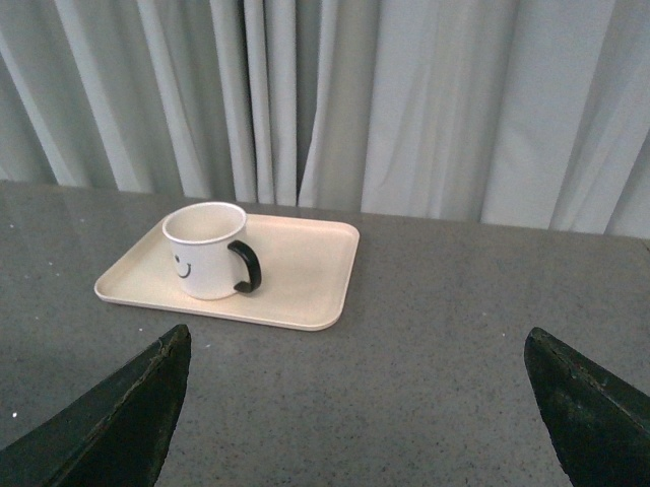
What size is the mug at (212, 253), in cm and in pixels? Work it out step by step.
True size ≈ 12.3 cm
Opposite edges: (199, 203), (224, 297)
Size in the image = √((224 - 199)² + (297 - 203)²) = 97 px
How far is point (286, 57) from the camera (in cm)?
55.6
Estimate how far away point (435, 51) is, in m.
0.507
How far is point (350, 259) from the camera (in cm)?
55.1
